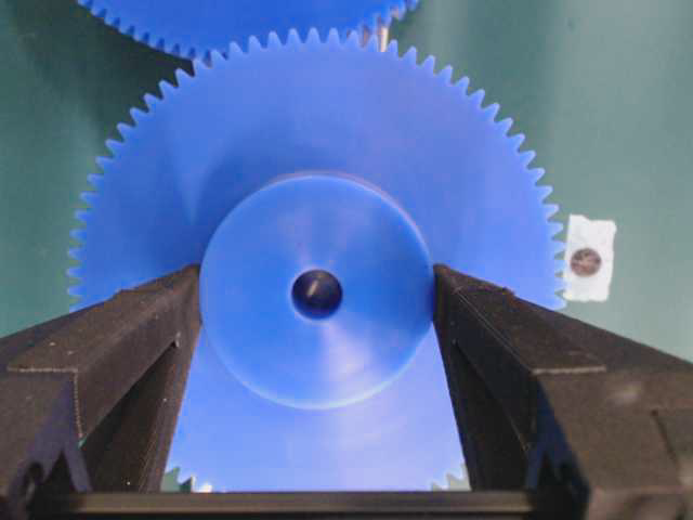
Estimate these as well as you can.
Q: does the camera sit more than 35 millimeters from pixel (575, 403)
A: Yep
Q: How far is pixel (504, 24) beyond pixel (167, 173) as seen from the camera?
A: How much farther pixel (504, 24) is than pixel (167, 173) from the camera: 78 millimeters.
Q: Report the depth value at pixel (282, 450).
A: The distance between the camera and pixel (282, 450) comes out to 176 millimeters.
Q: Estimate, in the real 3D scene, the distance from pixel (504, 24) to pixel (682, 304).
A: From pixel (504, 24) to pixel (682, 304) it is 123 millimeters.
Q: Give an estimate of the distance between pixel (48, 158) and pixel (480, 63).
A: The Euclidean distance from pixel (48, 158) to pixel (480, 63) measures 163 millimeters.
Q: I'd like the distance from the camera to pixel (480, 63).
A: The distance between the camera and pixel (480, 63) comes out to 245 millimeters.
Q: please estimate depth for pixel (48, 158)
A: The depth of pixel (48, 158) is 258 millimeters.
